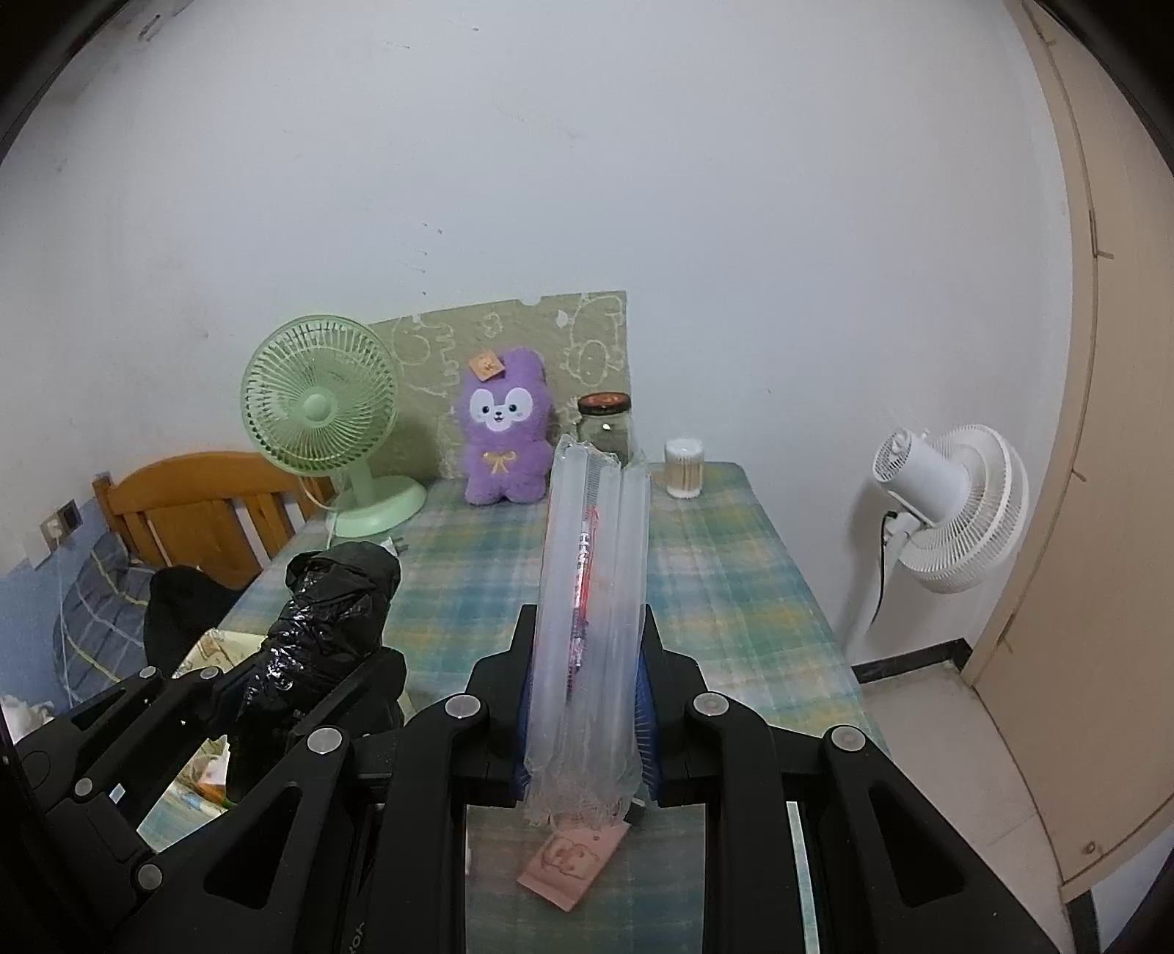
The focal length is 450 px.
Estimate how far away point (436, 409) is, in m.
0.692
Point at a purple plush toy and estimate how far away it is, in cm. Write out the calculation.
Location: (503, 412)
Endpoints: (501, 355), (509, 500)
Size in pixels = sqrt((509 - 501)**2 + (500 - 355)**2) = 145 px
Real size ~ 21.2 cm
Distance from the camera = focal length * real size / size in pixels = 450 * 21.2 / 145 = 65.8 cm
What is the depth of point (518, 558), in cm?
52.9
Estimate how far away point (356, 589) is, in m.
0.122
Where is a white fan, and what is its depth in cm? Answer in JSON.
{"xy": [960, 485], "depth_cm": 51.6}
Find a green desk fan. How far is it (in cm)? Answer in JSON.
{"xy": [320, 382], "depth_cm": 46.9}
